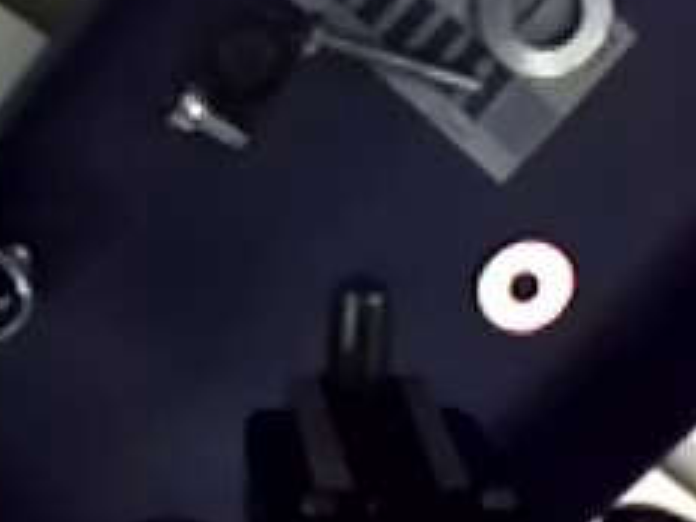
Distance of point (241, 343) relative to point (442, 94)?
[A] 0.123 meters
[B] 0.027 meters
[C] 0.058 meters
C
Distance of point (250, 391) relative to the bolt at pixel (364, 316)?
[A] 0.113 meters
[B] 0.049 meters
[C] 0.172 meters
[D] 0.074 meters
B
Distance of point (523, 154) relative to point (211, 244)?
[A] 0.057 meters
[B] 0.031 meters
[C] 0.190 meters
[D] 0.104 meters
A
